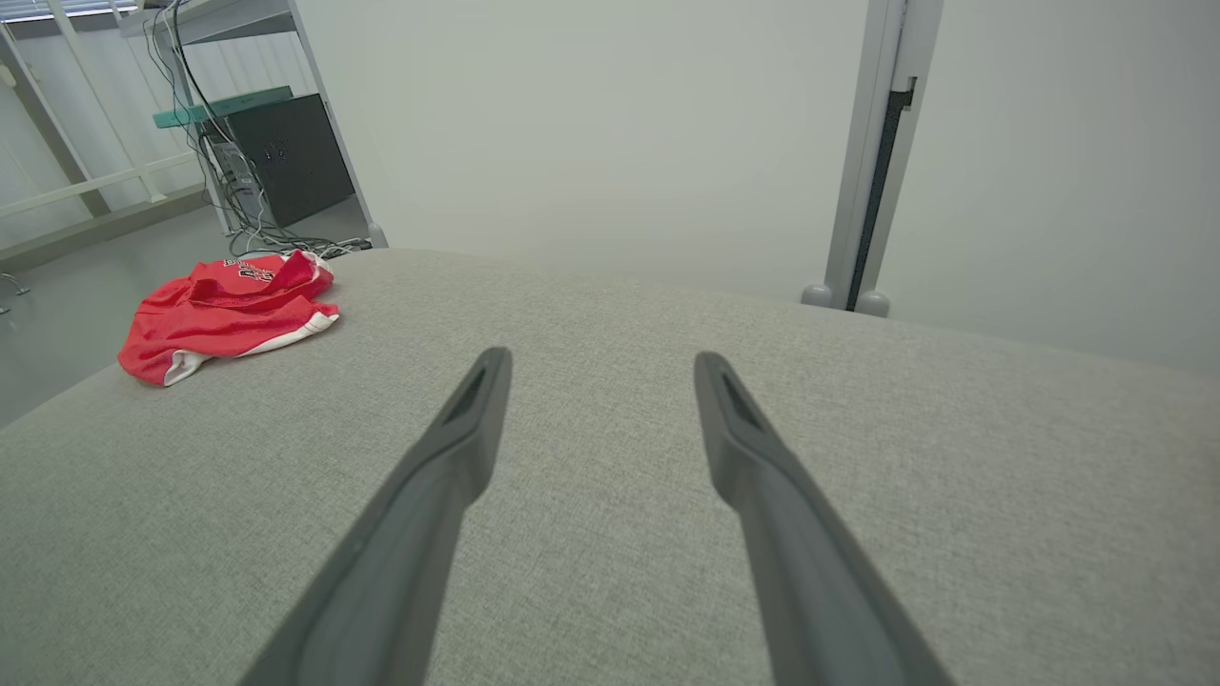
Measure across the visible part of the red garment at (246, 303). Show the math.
Actual span ~ 20.0 cm
Opposite edges: (124, 345), (331, 274)
Apparent span = sqrt((331 - 124)**2 + (345 - 274)**2) = 219 px
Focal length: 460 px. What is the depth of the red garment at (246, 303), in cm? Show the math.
Distance = focal length * actual span / apparent span = 460 * 20.0 / 219 = 42.0 cm
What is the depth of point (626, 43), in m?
0.599
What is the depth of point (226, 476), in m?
0.273
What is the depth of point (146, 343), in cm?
37.7
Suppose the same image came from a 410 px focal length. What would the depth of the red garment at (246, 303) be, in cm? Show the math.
Distance = focal length * actual span / apparent span = 410 * 20.0 / 219 = 37.4 cm
